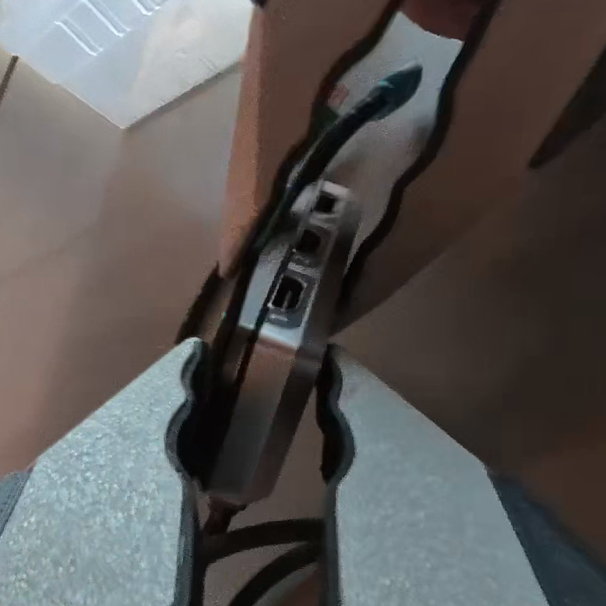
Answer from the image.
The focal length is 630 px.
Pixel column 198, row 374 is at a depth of 0.12m.
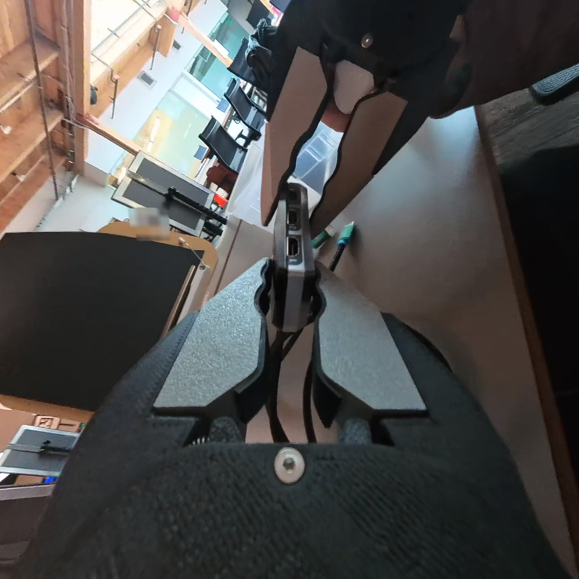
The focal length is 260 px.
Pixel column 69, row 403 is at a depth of 0.36m.
